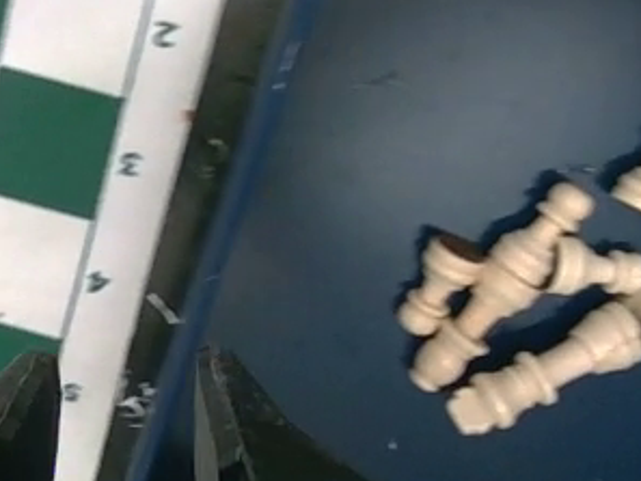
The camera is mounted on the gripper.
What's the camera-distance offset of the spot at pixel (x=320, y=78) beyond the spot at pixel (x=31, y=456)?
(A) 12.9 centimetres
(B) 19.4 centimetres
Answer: (A) 12.9 centimetres
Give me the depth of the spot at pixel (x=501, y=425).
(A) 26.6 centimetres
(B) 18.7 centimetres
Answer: (A) 26.6 centimetres
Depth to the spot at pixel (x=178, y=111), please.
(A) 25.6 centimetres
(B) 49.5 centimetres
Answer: (A) 25.6 centimetres
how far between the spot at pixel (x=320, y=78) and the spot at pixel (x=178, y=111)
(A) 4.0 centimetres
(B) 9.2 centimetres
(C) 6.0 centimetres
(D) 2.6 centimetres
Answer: (A) 4.0 centimetres
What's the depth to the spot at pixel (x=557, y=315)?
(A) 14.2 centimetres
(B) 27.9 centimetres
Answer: (B) 27.9 centimetres
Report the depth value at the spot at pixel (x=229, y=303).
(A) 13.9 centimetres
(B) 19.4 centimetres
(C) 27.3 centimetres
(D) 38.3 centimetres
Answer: (C) 27.3 centimetres
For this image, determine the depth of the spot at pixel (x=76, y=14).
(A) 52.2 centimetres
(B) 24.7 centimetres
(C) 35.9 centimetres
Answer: (B) 24.7 centimetres
